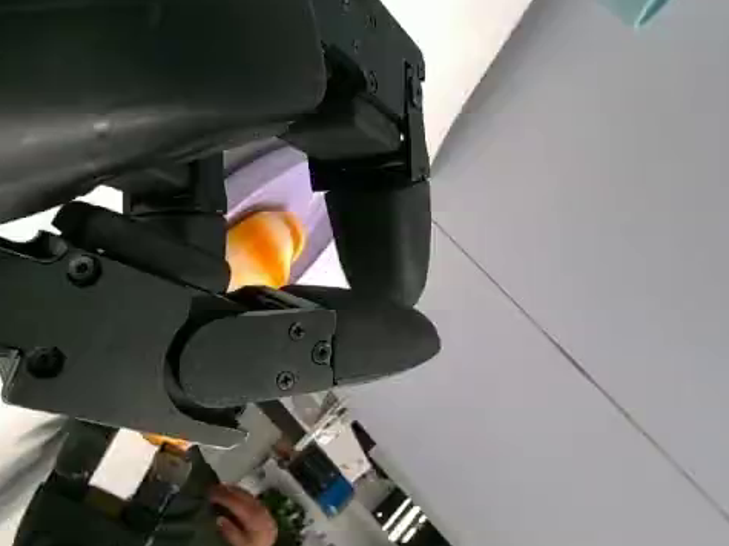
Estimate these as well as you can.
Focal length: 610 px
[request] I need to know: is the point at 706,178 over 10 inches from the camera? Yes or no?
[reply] Yes
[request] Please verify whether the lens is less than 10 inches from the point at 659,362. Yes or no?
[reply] No
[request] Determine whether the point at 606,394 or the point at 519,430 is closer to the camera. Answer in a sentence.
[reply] Depth-wise, of the point at 606,394 and the point at 519,430, the nearer is the point at 606,394.
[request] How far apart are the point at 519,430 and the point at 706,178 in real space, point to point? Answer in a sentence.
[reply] The point at 519,430 and the point at 706,178 are 13.0 inches apart.
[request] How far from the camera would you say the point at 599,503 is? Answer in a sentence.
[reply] The point at 599,503 appears at a camera distance of 24.6 inches.
